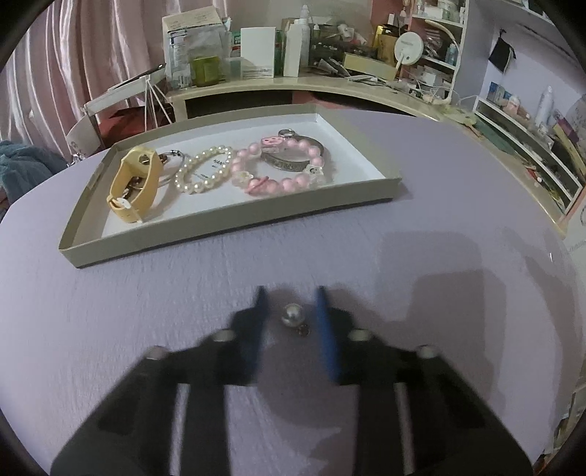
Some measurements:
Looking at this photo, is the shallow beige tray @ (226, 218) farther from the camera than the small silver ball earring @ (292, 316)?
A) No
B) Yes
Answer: B
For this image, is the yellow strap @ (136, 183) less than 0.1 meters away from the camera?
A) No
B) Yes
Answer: A
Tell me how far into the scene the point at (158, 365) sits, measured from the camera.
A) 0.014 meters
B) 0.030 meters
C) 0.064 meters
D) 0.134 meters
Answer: C
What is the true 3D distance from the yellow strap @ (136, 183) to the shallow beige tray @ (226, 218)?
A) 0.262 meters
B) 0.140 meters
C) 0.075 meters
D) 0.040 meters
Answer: B
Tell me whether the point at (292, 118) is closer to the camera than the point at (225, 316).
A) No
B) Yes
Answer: A
